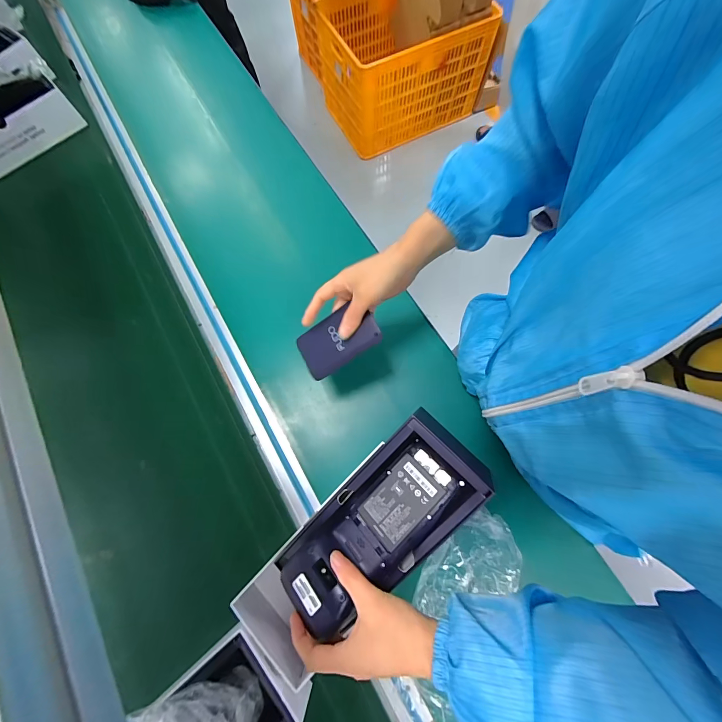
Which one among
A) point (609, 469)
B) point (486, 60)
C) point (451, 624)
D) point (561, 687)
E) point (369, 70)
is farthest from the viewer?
point (486, 60)

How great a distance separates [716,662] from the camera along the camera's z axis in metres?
0.182

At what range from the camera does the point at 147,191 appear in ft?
2.128

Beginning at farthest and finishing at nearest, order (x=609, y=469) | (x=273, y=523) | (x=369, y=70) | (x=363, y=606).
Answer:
(x=369, y=70)
(x=273, y=523)
(x=363, y=606)
(x=609, y=469)

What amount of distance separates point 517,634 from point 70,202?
98.1cm

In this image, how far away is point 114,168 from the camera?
688mm

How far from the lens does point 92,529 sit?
48.6 cm

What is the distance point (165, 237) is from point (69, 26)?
0.796 metres

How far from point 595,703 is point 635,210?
0.312 metres

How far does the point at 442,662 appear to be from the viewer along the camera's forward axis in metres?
0.267

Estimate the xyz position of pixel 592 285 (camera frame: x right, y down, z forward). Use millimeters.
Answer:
(136, -44, 192)

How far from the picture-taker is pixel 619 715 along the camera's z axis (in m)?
0.210

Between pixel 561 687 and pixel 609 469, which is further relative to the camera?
pixel 561 687

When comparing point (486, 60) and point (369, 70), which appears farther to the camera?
point (486, 60)

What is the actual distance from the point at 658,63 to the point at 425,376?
0.434 meters

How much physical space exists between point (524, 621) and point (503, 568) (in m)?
0.158

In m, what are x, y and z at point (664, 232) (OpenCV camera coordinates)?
(0.148, -0.063, 0.160)

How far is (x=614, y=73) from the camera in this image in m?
0.182

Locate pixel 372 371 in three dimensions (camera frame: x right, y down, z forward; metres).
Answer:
(0.020, 0.018, 0.548)

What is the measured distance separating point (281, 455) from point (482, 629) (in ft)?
1.116

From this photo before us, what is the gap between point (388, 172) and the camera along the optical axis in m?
1.605

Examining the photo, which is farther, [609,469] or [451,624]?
[451,624]

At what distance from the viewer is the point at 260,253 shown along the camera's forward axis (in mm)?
715
